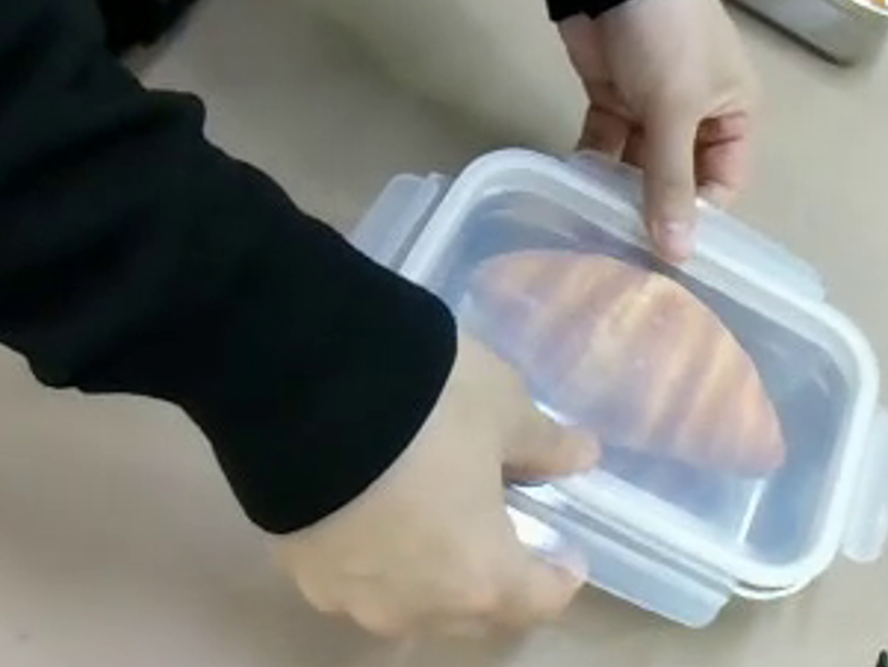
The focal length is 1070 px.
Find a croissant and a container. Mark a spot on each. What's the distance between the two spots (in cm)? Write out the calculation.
Croissant: pixel (623, 346), depth ≈ 42.1 cm
Container: pixel (721, 494), depth ≈ 42.0 cm
Offset in the image plane ≈ 7.0 cm
Depth offset = 42.1 - 42.0 = 0.1 cm
Distance = √(offset in the image plane² + depth offset²) = √(7.0² + 0.1²) = 7.0 cm
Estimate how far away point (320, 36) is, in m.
0.520
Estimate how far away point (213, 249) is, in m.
0.265
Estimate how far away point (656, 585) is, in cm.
39.2
